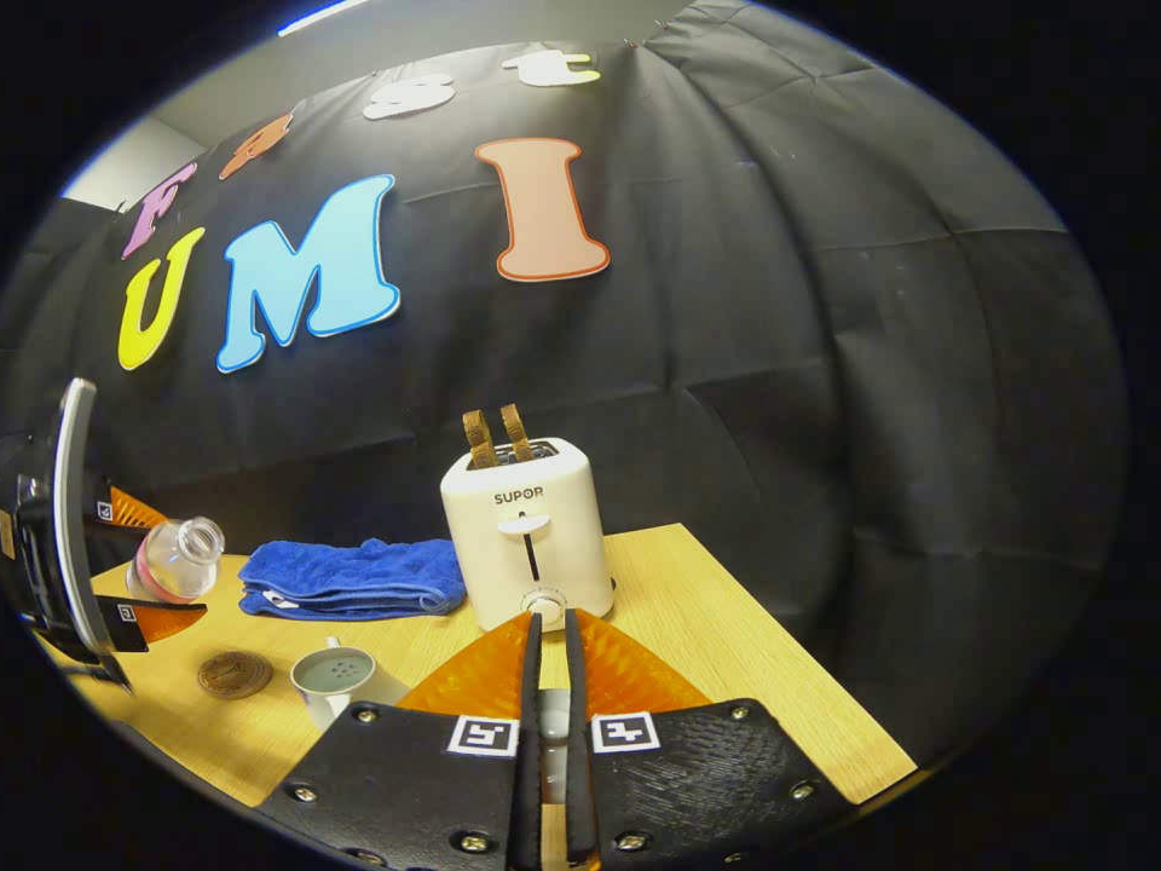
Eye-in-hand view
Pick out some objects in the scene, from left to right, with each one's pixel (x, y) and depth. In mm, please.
white cup: [331, 678]; 172 mm
blue letter M: [341, 247]; 450 mm
blue towel: [374, 580]; 377 mm
white toaster: [526, 536]; 282 mm

